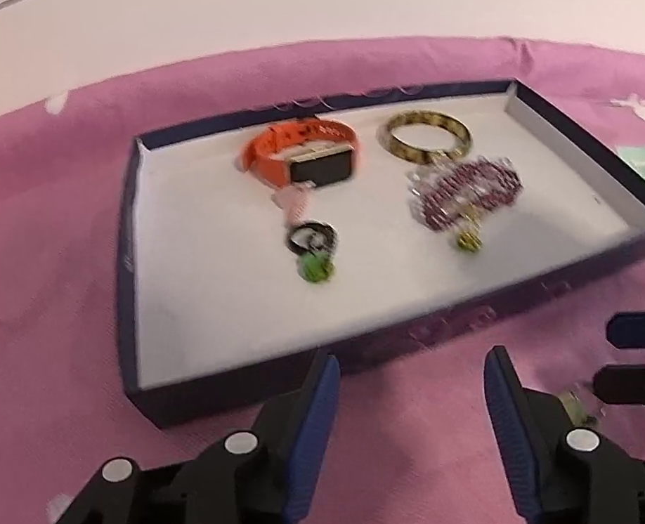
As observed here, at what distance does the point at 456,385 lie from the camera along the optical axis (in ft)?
0.547

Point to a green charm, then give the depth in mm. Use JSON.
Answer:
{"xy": [317, 269], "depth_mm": 203}

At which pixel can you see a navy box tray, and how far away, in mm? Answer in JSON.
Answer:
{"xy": [406, 341], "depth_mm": 167}

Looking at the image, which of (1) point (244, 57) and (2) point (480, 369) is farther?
(1) point (244, 57)

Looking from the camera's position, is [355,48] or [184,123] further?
[355,48]

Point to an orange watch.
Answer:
(301, 152)

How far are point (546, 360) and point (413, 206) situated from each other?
117mm

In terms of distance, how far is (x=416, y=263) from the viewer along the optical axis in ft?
0.703

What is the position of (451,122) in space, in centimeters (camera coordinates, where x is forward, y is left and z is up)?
(29.9, -9.3, 10.4)

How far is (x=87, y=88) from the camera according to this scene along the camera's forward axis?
303mm

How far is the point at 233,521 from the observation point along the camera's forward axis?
0.061 m

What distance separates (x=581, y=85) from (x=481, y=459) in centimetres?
44.1

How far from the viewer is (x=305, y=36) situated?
1.102 ft

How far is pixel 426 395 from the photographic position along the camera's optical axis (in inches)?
6.50

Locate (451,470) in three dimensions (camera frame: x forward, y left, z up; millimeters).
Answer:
(142, -45, -78)

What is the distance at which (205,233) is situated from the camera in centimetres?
23.3

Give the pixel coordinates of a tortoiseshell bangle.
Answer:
(427, 135)

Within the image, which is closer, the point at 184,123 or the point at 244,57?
the point at 184,123

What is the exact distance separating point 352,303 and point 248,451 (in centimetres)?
12.4

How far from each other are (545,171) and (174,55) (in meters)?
0.307

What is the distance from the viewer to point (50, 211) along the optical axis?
0.262 meters

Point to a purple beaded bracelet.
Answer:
(469,194)
